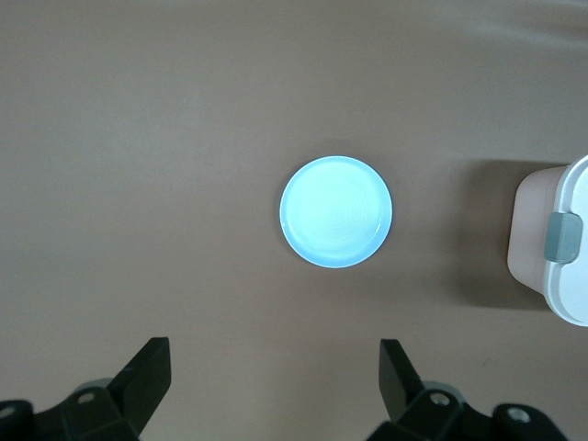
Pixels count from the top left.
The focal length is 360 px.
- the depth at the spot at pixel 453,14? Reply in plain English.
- The depth is 22.6 in.
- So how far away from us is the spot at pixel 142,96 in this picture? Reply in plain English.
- Somewhere near 23.1 in.
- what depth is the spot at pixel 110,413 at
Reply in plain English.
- That's 3.8 in.
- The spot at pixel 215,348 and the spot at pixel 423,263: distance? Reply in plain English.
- Approximately 15.6 in.
